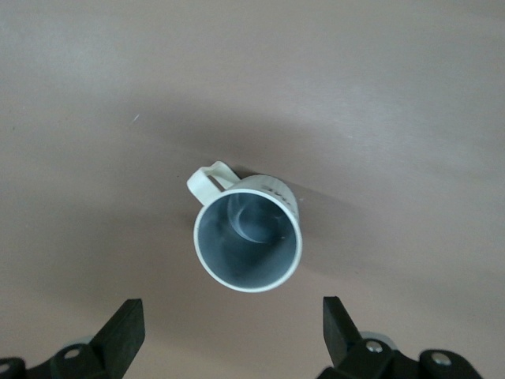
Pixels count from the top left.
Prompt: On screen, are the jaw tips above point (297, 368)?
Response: Yes.

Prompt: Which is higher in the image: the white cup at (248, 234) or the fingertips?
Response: The white cup at (248, 234) is higher in the image.

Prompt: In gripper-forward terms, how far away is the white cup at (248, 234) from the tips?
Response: Looks like 6.5in.

